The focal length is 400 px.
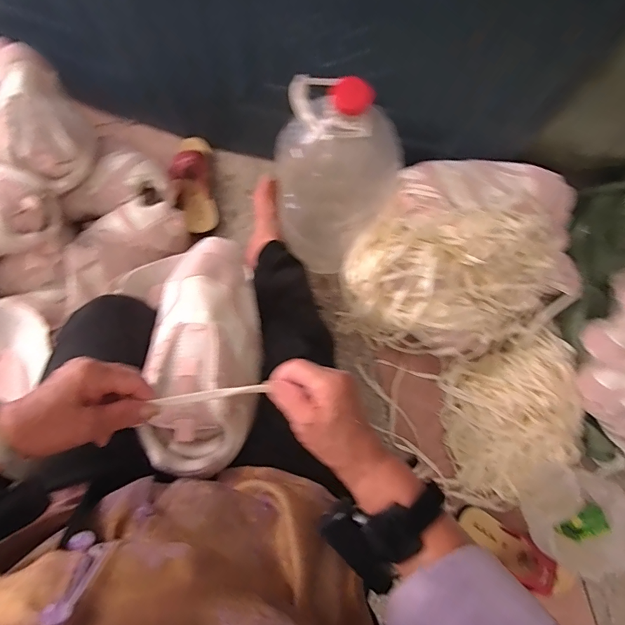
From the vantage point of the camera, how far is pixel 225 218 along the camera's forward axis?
90.8cm

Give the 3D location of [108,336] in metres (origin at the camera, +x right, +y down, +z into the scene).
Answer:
(-0.230, 0.028, 0.452)

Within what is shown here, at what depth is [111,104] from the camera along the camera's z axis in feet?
2.74

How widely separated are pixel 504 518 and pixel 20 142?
3.612 ft

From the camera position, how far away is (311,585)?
12.60 inches

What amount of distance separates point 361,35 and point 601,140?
1.467 ft

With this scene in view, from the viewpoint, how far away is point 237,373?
1.425 ft

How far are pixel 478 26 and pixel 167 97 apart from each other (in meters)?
0.58

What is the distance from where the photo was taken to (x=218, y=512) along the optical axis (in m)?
0.33

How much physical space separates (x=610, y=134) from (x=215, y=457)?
794mm

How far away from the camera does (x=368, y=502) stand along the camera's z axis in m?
0.30

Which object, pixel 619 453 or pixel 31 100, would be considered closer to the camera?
pixel 31 100

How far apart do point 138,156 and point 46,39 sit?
262 millimetres

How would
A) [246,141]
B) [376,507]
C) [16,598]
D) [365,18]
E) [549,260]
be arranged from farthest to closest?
[246,141]
[549,260]
[365,18]
[376,507]
[16,598]

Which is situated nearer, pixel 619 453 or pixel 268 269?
pixel 268 269

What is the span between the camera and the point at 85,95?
32.86 inches

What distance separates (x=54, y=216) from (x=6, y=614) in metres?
0.68

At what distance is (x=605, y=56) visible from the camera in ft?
1.85

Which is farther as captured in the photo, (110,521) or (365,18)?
(365,18)

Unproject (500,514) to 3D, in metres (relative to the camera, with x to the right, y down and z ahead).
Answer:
(0.376, 0.404, 0.802)

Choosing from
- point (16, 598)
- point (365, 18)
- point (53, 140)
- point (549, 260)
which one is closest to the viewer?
point (16, 598)

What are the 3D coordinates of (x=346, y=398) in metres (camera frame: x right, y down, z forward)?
(0.027, 0.069, 0.321)

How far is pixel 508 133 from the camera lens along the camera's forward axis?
691 mm
